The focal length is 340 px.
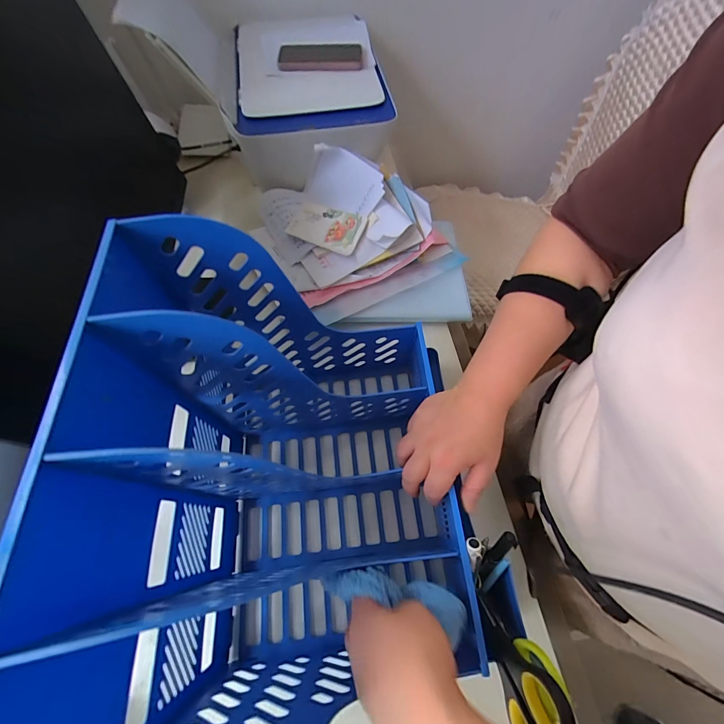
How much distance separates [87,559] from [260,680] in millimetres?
192

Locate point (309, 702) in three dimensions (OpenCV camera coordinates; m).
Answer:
(-0.041, 0.266, 0.262)

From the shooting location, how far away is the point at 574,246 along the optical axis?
0.322 m

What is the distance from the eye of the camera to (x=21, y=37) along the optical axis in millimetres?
430

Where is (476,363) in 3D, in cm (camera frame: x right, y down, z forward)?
(11.9, 0.2, 34.9)

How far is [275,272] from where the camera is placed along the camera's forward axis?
309 mm

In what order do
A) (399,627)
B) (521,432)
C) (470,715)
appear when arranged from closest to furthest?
1. (470,715)
2. (399,627)
3. (521,432)

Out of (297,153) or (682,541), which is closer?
(682,541)

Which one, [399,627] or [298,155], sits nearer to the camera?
[399,627]

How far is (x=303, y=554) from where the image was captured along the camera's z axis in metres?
0.411

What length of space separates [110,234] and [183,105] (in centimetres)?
77.0

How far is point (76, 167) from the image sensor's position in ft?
1.935

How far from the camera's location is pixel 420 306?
0.553 metres

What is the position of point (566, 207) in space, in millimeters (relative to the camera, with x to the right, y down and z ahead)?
(200, -151, 329)

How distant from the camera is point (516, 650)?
0.276 meters

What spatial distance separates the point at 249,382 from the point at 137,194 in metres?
0.583

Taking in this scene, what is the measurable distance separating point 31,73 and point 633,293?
76.3 cm

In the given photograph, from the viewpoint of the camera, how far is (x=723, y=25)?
200mm

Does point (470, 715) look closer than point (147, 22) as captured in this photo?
Yes

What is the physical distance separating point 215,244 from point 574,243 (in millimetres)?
327

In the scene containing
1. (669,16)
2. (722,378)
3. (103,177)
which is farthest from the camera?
(669,16)

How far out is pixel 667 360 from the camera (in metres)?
0.171

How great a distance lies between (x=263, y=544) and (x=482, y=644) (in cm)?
26.0
